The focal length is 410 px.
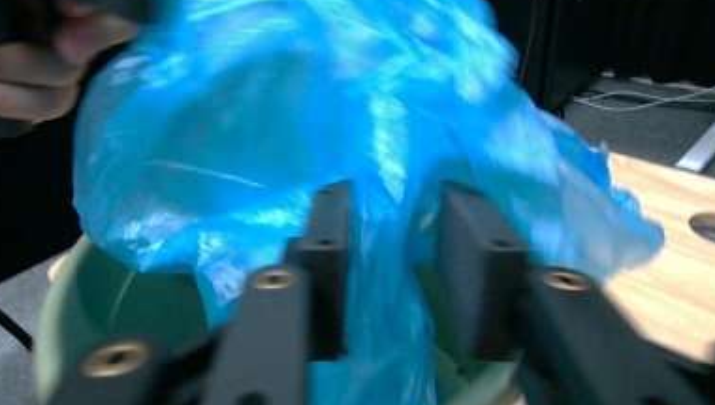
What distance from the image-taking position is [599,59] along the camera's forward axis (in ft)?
6.371

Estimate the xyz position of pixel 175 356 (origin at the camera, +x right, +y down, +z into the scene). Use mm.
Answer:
(-28, 24, 63)

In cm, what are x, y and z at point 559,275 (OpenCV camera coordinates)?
(3.5, 1.3, 7.2)

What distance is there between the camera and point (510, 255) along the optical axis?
0.242ft

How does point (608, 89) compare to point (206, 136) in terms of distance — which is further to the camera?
point (608, 89)

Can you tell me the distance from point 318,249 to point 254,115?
3.23 inches

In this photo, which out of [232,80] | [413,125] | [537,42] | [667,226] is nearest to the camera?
[413,125]

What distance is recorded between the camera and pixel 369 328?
9.7 centimetres

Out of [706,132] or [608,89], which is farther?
[608,89]

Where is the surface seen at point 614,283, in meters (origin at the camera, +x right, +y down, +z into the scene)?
(0.228, 0.072, 0.364)

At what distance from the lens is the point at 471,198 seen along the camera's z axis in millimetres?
94

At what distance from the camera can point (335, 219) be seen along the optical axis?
0.283 ft

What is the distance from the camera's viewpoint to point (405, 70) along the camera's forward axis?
13.1cm

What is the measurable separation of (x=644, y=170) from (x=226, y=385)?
56.6 centimetres

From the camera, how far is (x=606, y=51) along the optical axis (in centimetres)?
200.3

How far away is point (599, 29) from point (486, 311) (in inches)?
85.62

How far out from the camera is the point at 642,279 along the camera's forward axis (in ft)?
1.191

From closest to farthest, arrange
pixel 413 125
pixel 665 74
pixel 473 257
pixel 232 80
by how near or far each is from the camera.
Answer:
1. pixel 473 257
2. pixel 413 125
3. pixel 232 80
4. pixel 665 74

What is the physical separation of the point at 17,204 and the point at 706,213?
4.265 feet

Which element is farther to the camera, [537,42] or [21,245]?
[537,42]

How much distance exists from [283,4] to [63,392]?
0.446ft

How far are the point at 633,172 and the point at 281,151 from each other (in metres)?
0.495

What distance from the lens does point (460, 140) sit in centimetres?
11.3
